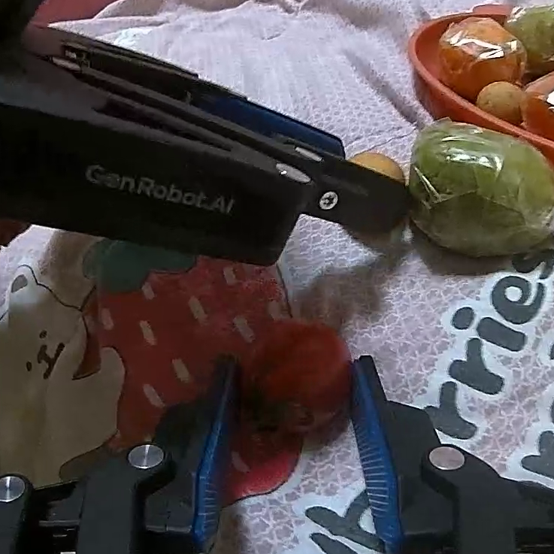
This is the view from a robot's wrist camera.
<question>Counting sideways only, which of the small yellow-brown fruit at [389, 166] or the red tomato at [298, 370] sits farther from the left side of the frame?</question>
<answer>The small yellow-brown fruit</answer>
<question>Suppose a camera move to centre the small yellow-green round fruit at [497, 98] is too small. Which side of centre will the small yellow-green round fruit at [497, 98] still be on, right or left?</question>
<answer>Right</answer>
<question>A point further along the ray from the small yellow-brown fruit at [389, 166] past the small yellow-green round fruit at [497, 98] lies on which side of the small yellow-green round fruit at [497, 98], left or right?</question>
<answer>Right</answer>
